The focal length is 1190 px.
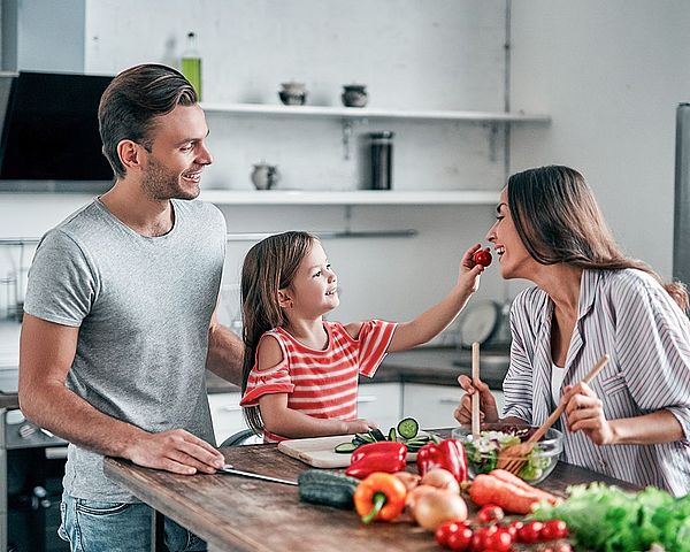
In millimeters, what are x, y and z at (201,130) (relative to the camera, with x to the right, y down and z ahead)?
(-337, -342, 2797)

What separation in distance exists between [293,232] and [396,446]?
826 mm

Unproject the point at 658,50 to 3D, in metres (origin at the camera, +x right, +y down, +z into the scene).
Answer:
(1.22, -0.88, 4.61)

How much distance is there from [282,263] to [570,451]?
85 cm

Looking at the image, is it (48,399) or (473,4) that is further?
(473,4)

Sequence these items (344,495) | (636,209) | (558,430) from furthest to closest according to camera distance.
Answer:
(636,209) > (558,430) > (344,495)

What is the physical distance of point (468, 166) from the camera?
5.47 m

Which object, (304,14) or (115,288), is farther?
(304,14)

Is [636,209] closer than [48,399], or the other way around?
[48,399]

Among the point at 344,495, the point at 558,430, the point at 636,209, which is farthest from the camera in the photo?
the point at 636,209

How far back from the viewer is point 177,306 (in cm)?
279

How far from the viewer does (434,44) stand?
17.5ft

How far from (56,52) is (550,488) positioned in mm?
2710

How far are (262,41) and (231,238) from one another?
84 centimetres

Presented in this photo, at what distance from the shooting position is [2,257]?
4.58 m

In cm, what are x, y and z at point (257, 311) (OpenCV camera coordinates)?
(-22, 9, 298)

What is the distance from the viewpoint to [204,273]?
113 inches

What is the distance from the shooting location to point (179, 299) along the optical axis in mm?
2801

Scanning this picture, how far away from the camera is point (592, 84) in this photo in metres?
4.97

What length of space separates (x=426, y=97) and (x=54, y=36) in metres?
1.77

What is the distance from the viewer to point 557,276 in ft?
8.94

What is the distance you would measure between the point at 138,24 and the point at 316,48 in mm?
784

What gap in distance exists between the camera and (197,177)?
9.11 ft
